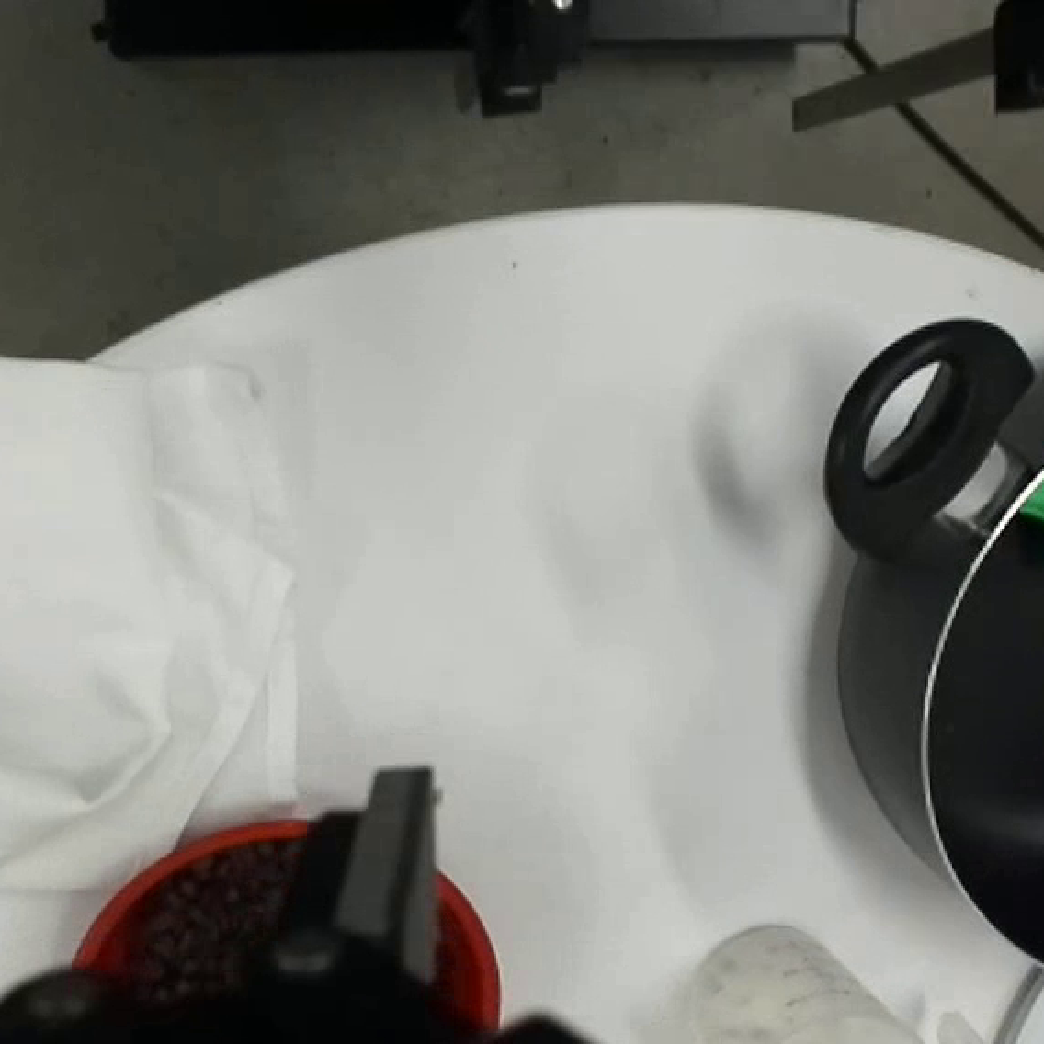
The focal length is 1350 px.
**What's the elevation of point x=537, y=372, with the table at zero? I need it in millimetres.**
Its height is 0 mm.

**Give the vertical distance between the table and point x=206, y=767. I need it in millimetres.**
Its height is 15 mm.

